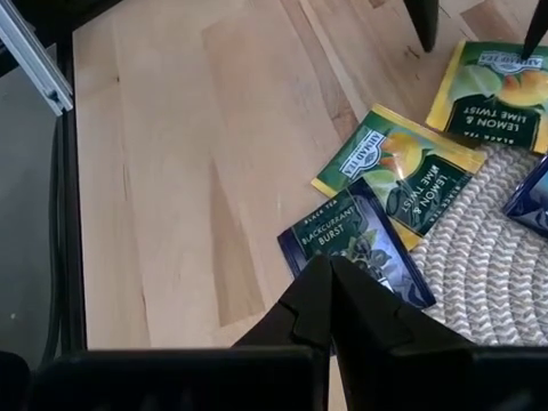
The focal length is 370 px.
depth at the blackcurrant sachet near x=355, y=247:
20 cm
the woven mat near x=498, y=247 distance from lens:
17 cm
the surface at x=364, y=110 depth value:
24 cm
